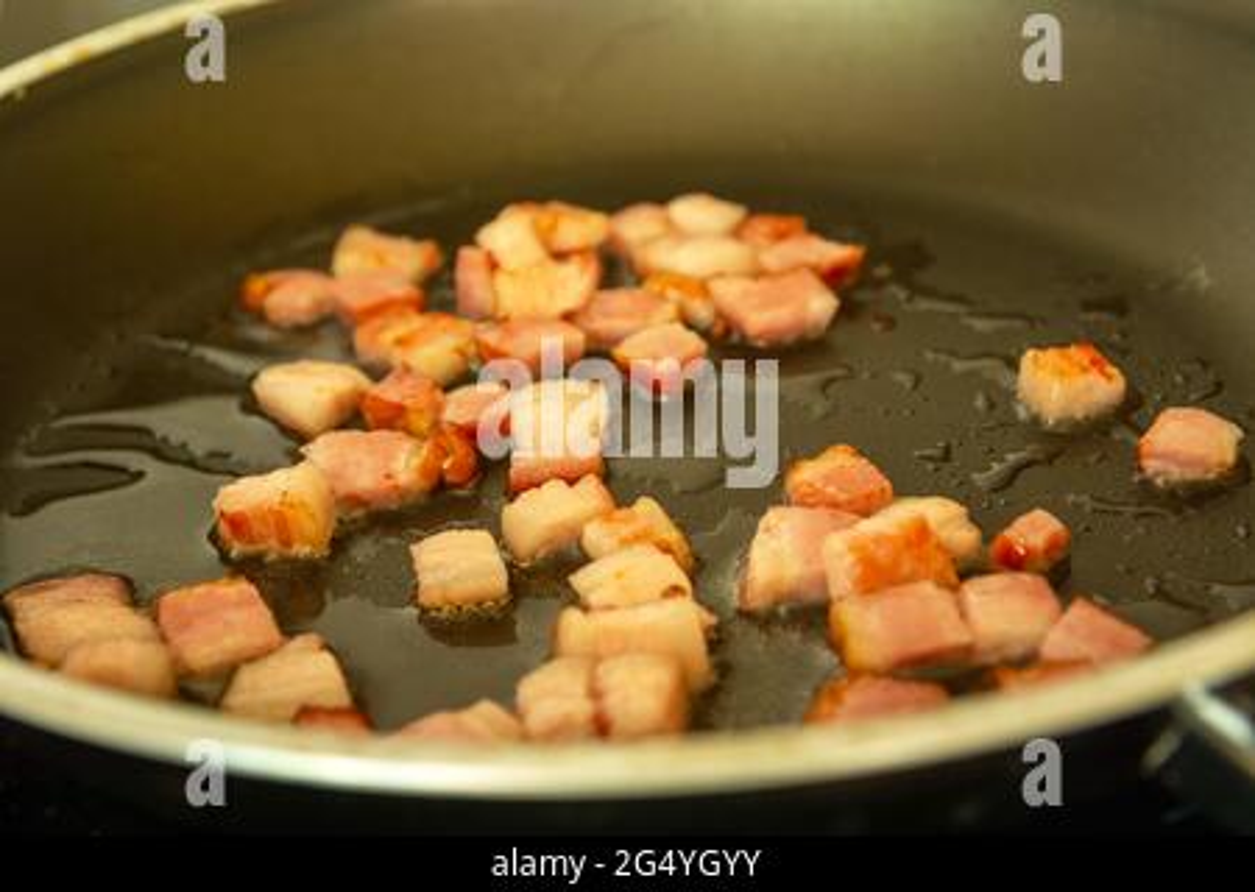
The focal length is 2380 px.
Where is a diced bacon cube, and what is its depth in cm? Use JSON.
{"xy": [640, 636], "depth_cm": 30.3}
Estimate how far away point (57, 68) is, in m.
0.367
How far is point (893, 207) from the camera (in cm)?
39.9
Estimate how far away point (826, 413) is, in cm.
35.3
